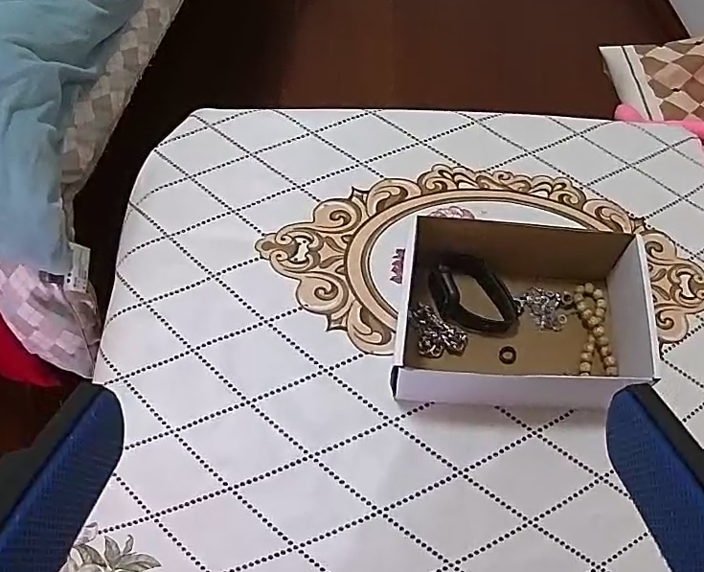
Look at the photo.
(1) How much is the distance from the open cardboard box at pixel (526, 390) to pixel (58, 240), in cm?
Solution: 42.7
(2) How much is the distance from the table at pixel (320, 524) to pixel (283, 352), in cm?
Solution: 13.7
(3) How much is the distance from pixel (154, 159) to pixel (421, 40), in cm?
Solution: 96.7
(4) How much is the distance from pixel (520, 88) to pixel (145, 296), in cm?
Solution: 104.0
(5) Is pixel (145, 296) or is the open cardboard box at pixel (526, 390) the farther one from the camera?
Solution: pixel (145, 296)
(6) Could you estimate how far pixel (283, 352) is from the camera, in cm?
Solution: 45.5
